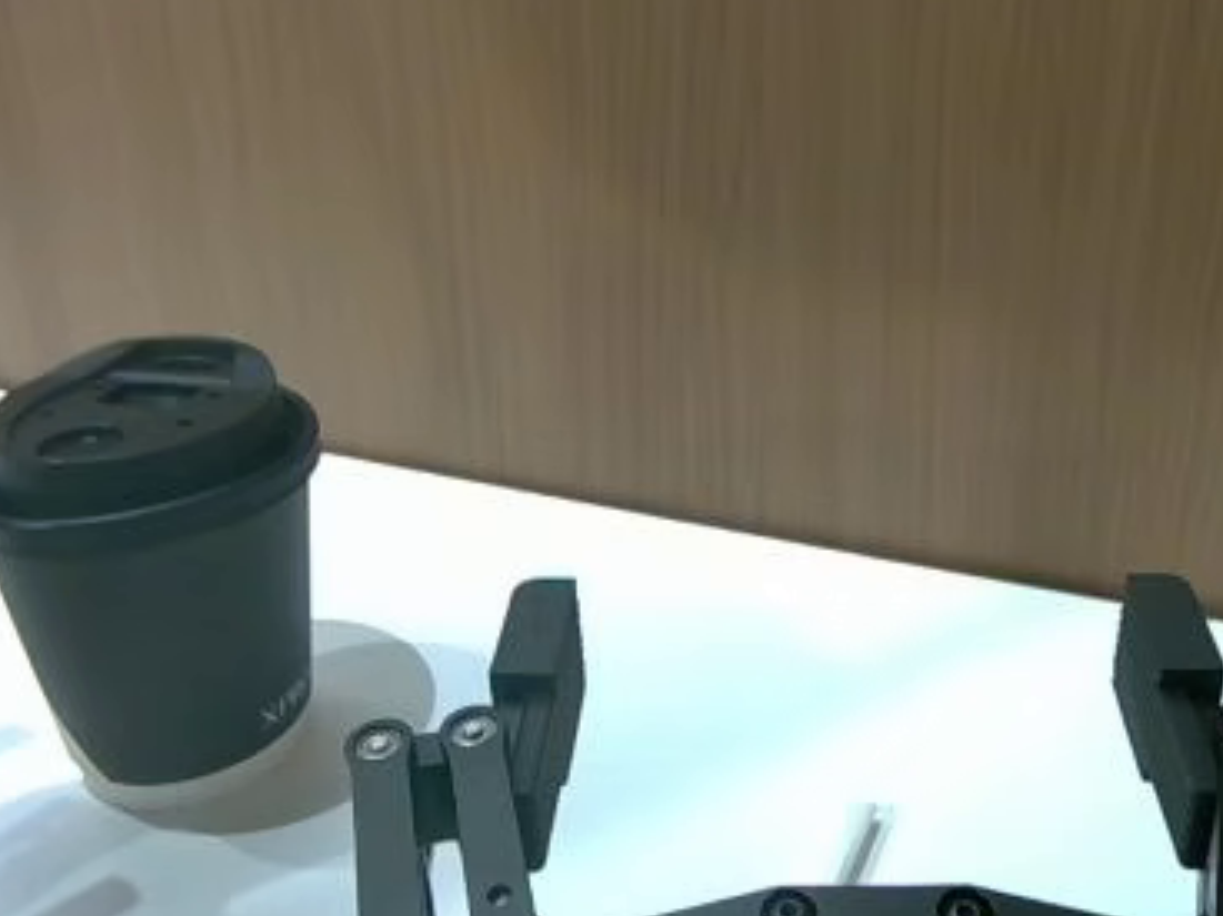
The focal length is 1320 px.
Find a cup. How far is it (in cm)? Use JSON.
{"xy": [131, 491], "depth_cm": 30.6}
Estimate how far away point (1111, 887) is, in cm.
33.1
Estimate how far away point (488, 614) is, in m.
0.43
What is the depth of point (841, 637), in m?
0.42
